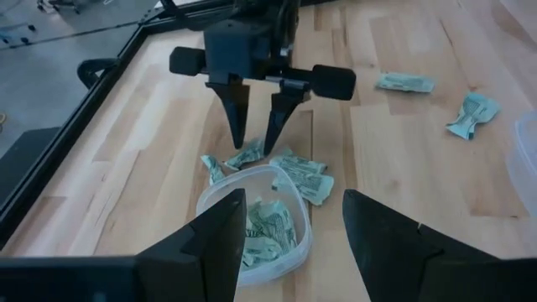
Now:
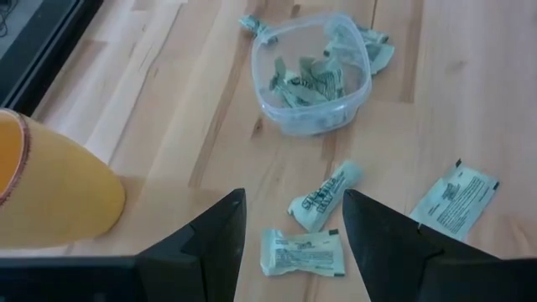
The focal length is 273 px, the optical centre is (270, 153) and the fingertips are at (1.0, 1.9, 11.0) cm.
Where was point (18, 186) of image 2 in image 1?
out of view
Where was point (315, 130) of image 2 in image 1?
[274, 275]
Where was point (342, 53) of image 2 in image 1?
[286, 194]
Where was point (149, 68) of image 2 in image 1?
[106, 220]
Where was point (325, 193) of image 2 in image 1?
out of view
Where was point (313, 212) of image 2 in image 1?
out of view
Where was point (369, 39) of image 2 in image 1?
[310, 169]
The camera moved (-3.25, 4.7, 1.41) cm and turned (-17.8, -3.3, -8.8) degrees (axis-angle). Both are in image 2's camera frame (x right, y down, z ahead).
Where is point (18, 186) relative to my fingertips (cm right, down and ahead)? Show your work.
In image 1: out of view, so can't triangulate
Depth by eye ≈ 14.9 cm
Right of the camera ≈ -14.0 cm
Down from the camera ≈ 1.8 cm
Offset = (right, down, depth) - fingertips = (-14.0, 1.8, 14.9) - (1.0, 1.9, 11.0) = (-15.0, -0.1, 3.9) cm
Would the fingertips close on that exact spot? no
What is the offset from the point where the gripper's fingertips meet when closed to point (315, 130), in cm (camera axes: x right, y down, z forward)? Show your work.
In image 1: (274, 275)
Lens distortion: small
Without the rotation = (274, 275) rotated by (17.8, 3.3, 8.8) degrees = (278, 184)
Parallax in y = 184 - 130 = 54 px
Pixels from centre = 184 - 153 = 31 px
Depth = (focal length × move down - pixels from centre × move ahead) / parallax = (273 × 4.7 - 31 × 1.41) / 54 = (1283.1 - 43.71) / 54 = 1239.39 / 54 = 23.0 cm
Right of the camera = (x - centre x) × depth / focal length = (315 - 270) × 23.0 / 273 = 3.8 cm
Down from the camera = (y - centre y) × depth / focal length = (130 - 153) × 23.0 / 273 = -1.9 cm
Offset = (right, down, depth) - fingertips = (3.8, -1.9, 23.0) - (1.0, 1.9, 11.0) = (2.8, -3.8, 12.0) cm
Would the fingertips close on that exact spot? no
